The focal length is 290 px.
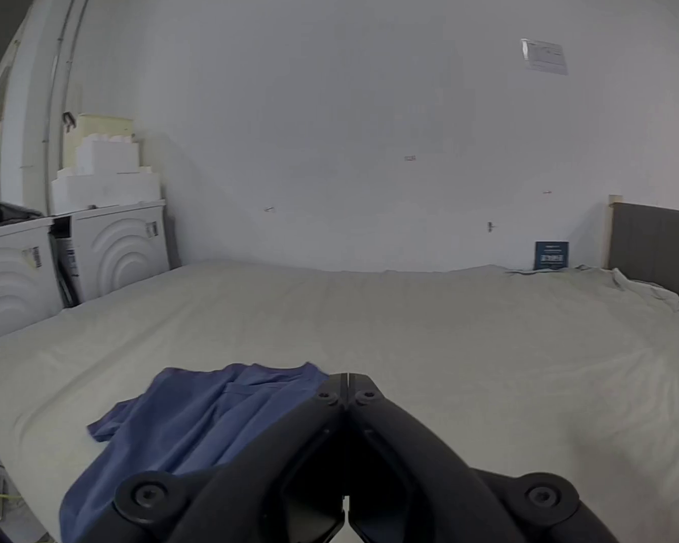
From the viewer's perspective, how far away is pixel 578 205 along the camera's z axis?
3.122 ft

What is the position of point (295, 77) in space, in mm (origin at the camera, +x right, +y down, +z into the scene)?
(-208, -874, 1096)

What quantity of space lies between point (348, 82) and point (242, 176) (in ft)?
2.16

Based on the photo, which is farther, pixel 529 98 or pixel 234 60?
pixel 234 60

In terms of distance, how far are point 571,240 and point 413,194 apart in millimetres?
763

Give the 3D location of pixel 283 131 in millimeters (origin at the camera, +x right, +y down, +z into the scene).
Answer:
(-260, -630, 1180)

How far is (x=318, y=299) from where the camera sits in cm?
85.9

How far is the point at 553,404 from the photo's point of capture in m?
0.34

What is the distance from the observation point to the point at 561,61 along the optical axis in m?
0.78

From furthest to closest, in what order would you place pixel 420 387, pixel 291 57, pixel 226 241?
pixel 226 241
pixel 291 57
pixel 420 387

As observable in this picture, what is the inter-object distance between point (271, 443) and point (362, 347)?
52.8 cm

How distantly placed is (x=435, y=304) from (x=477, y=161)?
0.66 metres

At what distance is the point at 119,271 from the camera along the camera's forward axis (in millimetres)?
1042

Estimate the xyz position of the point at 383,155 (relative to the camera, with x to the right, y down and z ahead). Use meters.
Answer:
(0.181, -0.478, 1.113)

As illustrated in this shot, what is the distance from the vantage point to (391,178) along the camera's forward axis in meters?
1.13

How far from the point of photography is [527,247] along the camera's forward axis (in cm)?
106.4

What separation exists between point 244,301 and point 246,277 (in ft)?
0.91

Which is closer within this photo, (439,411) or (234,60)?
(439,411)

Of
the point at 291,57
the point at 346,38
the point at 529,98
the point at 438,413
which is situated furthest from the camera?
the point at 291,57

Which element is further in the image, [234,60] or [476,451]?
[234,60]

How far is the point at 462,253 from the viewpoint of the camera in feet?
3.74

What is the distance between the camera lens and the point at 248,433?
32.5cm

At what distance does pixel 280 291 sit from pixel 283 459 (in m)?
0.89
